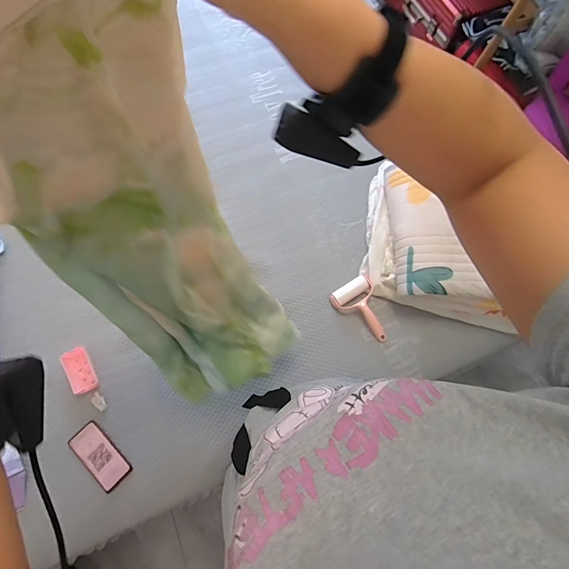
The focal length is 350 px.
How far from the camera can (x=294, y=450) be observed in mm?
280

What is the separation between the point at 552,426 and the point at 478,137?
19.0 cm

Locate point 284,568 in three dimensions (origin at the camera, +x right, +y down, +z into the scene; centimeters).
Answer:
(0.0, 17.7, 21.9)

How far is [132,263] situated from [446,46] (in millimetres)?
2176

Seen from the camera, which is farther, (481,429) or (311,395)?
(311,395)

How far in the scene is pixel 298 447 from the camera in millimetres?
280

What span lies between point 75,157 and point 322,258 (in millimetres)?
749

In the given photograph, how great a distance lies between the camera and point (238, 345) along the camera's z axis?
76.5 centimetres

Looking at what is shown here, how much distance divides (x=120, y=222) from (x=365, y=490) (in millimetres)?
463

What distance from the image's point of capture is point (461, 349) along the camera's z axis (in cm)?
90.7

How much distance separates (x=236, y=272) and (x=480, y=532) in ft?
1.91

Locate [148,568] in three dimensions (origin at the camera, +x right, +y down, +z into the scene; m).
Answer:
(-0.473, 0.988, 1.222)

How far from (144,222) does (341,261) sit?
2.059 feet

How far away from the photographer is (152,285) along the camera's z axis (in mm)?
630

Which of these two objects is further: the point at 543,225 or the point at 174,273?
the point at 174,273

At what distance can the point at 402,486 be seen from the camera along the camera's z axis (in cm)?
22.2

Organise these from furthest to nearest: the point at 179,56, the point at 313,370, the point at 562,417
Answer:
1. the point at 313,370
2. the point at 179,56
3. the point at 562,417

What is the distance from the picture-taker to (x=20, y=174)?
327 millimetres

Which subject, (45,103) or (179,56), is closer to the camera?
(45,103)

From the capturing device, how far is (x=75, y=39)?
0.27 meters

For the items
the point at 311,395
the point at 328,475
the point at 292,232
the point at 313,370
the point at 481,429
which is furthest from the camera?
the point at 292,232

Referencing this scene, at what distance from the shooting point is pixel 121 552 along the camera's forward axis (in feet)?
3.89

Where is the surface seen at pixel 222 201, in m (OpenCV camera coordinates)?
(-0.178, -0.236, 1.002)
